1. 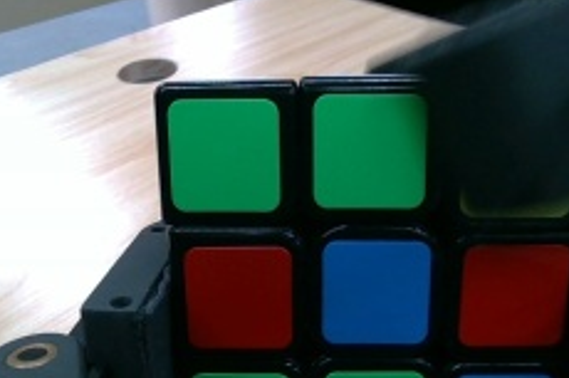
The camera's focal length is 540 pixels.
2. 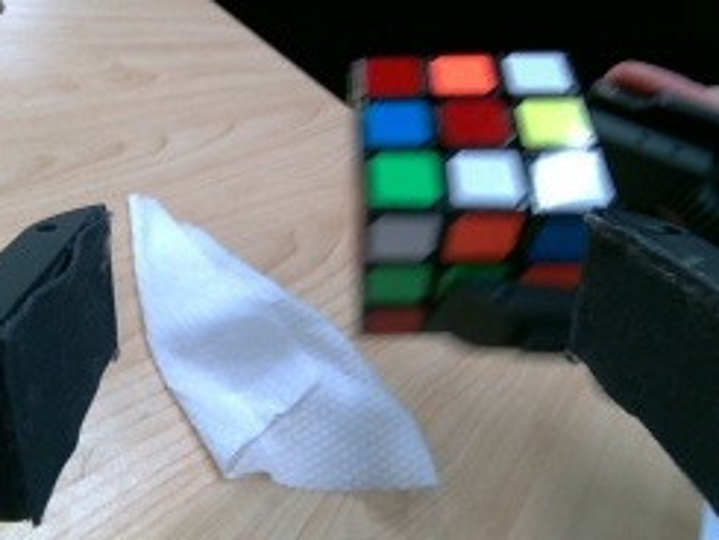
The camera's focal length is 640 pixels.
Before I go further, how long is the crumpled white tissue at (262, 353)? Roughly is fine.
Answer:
164 mm
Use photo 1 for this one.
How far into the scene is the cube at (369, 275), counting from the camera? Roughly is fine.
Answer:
75 mm
